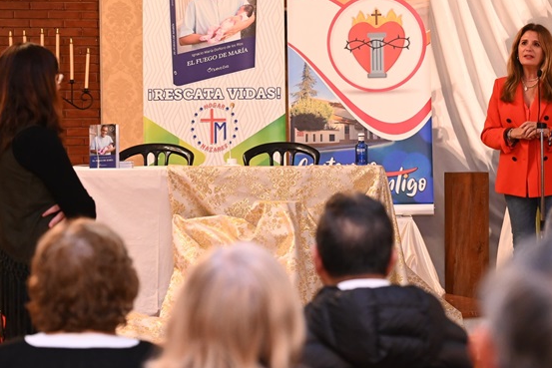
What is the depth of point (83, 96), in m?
8.781
